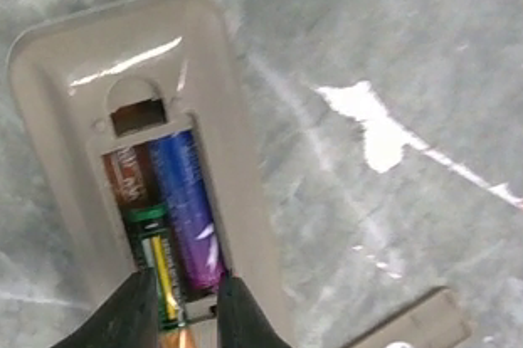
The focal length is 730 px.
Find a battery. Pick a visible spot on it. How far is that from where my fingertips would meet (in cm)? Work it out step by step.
Where the fingertips would meet: at (183, 293), depth ≈ 14.9 cm
Battery: at (152, 239), depth ≈ 17.0 cm
Forward = object depth - fingertip depth = 17.0 - 14.9 = 2.1 cm
Right of the fingertips ≈ -0.8 cm
Down from the fingertips ≈ -1.0 cm
Straight-line distance = √(forward² + right² + down²) = √(2.1² + (-0.8)² + (-1.0)²) = 2.5 cm
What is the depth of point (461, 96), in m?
0.197
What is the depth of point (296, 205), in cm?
20.1
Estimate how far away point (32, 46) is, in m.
0.150
